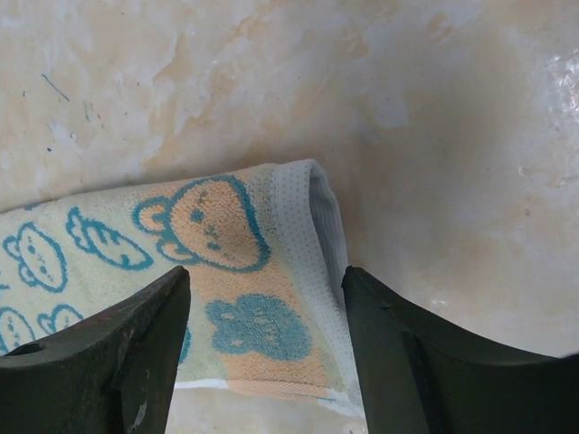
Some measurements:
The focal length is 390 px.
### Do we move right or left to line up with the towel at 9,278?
Left

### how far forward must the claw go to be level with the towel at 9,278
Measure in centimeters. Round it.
7 centimeters

